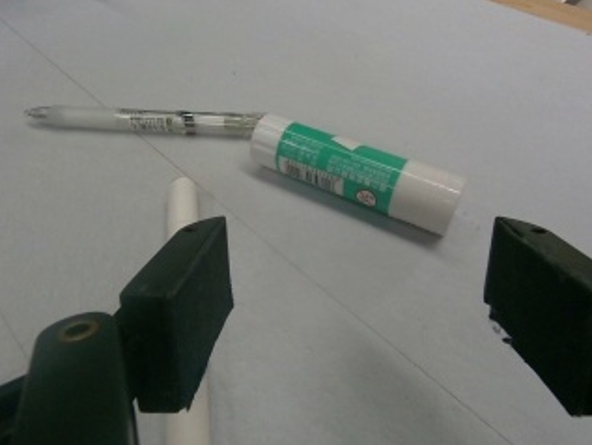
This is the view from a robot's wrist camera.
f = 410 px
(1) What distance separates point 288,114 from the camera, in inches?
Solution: 9 inches or so.
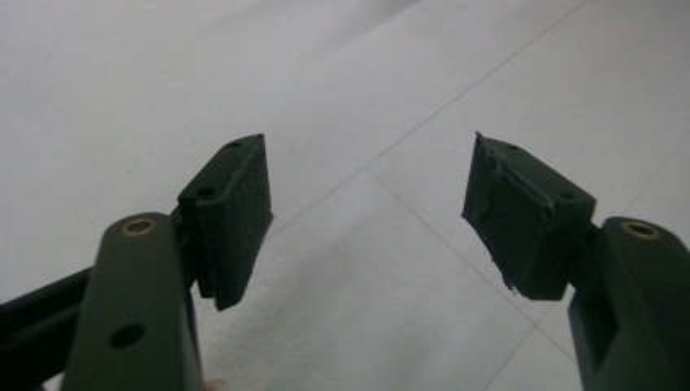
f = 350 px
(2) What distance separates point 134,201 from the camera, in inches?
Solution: 6 inches or so.
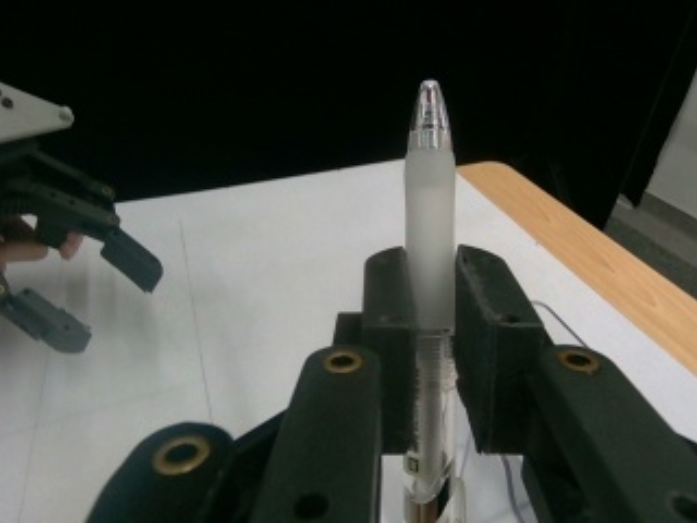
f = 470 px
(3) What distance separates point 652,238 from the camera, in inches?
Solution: 61 inches or so.
